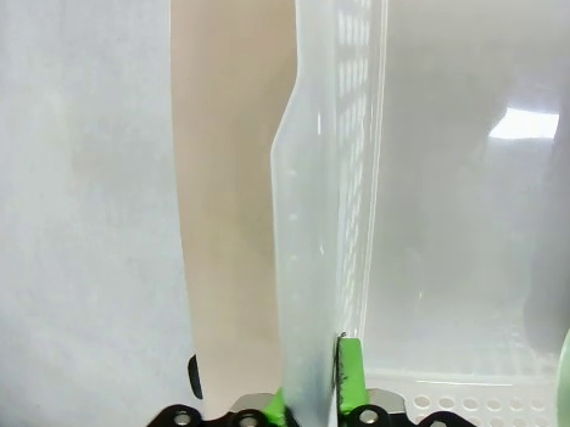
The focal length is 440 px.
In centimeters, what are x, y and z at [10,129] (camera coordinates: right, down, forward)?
(-96.9, -30.5, 132.9)

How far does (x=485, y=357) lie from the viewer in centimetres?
20.2

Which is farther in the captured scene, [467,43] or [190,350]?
[190,350]

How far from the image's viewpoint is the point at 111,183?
51.25 inches

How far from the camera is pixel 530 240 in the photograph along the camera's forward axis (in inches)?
6.87

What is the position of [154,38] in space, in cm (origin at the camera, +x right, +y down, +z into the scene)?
(-34.7, -46.0, 106.4)

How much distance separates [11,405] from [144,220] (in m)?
2.122

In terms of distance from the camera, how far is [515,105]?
6.18 inches

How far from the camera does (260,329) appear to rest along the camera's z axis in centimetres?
22.6

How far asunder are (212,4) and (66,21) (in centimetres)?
122.6

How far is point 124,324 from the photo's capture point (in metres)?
1.580

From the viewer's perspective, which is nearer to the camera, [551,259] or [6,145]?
[551,259]

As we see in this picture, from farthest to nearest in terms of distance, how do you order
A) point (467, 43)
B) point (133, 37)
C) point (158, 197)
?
point (158, 197) > point (133, 37) > point (467, 43)

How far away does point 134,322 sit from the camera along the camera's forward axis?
1555 millimetres

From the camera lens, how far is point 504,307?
0.189 metres

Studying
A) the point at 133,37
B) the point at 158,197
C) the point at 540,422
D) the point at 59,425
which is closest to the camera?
the point at 540,422

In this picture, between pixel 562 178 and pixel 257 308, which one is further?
pixel 257 308

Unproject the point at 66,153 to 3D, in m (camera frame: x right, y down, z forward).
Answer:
(-0.708, -0.198, 1.303)

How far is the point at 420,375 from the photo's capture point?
0.215 metres

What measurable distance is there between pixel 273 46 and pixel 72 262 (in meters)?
1.576

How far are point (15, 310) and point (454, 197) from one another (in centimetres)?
214.6

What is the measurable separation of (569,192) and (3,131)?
166.0 centimetres

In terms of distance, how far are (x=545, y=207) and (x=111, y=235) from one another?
1.408m
